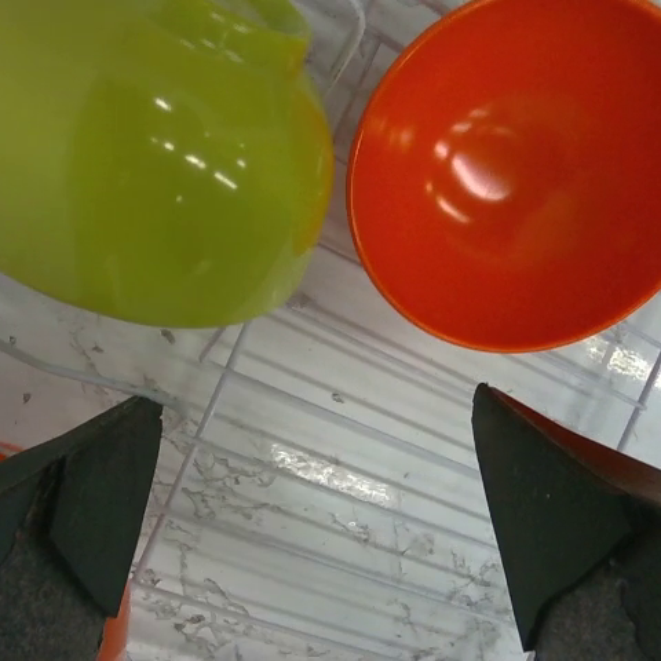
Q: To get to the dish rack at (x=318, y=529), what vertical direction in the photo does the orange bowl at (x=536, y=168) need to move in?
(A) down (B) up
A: A
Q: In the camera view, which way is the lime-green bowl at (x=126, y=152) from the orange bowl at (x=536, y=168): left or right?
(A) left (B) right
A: A
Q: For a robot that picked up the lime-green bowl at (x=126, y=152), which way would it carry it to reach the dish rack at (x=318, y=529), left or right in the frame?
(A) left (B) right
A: B
